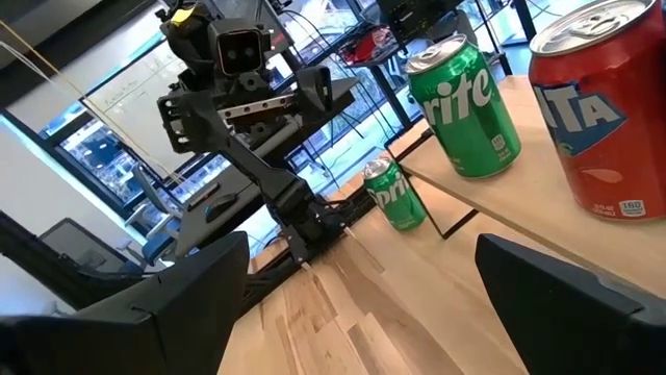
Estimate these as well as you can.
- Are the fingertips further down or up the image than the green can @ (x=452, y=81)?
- In the image, the fingertips appear further down.
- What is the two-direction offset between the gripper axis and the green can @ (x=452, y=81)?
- Go 8.0 cm right and 4.0 cm up.
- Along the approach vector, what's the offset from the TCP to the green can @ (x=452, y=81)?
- Looks like 19.1 cm.
